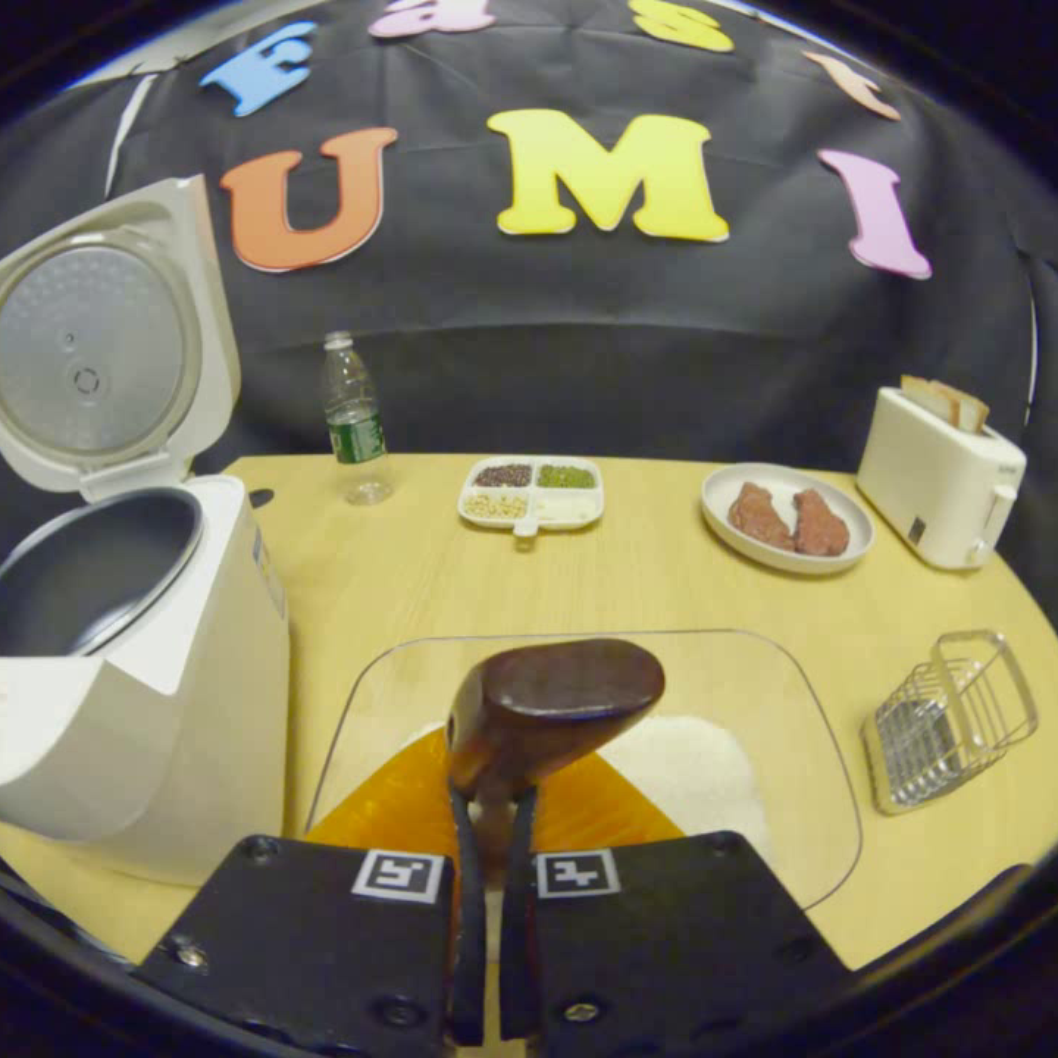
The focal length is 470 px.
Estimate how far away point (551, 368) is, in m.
0.68
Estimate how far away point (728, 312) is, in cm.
57.6
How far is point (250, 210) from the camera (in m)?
0.55
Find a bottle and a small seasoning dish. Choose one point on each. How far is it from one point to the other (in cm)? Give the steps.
Bottle: pixel (350, 401), depth ≈ 49.8 cm
Small seasoning dish: pixel (526, 494), depth ≈ 54.4 cm
Offset across the image ≈ 23.1 cm
Depth offset = 54.4 - 49.8 = 4.6 cm
Total distance = √(offset across the image² + depth offset²) = √(23.1² + 4.6²) = 23.6 cm
